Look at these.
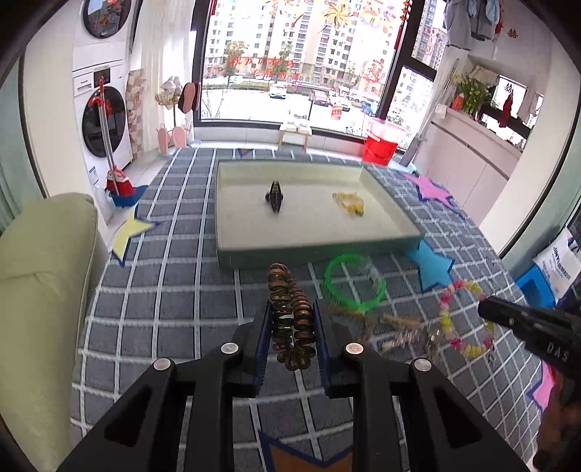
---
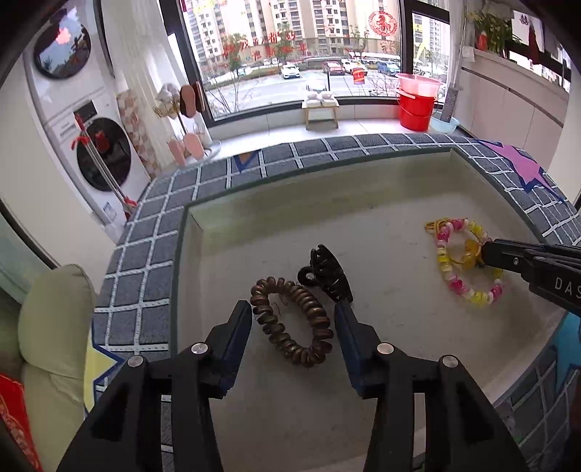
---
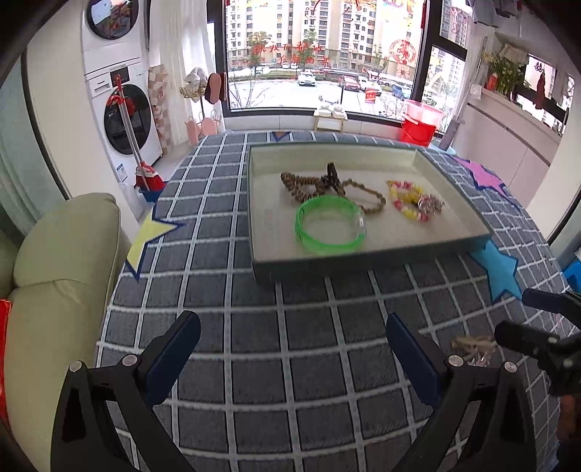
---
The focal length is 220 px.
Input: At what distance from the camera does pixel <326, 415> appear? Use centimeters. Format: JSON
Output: {"estimate_cm": 12.1}
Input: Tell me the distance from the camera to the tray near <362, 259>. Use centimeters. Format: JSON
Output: {"estimate_cm": 17.9}
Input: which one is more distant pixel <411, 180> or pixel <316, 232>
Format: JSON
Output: {"estimate": "pixel <411, 180>"}
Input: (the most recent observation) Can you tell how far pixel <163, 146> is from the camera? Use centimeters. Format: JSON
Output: {"estimate_cm": 147.0}
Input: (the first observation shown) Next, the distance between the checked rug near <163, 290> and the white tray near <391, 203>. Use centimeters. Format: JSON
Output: {"estimate_cm": 37.0}
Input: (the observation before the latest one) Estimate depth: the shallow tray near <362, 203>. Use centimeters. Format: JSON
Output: {"estimate_cm": 18.9}
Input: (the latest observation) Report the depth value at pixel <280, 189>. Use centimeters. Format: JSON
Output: {"estimate_cm": 27.4}
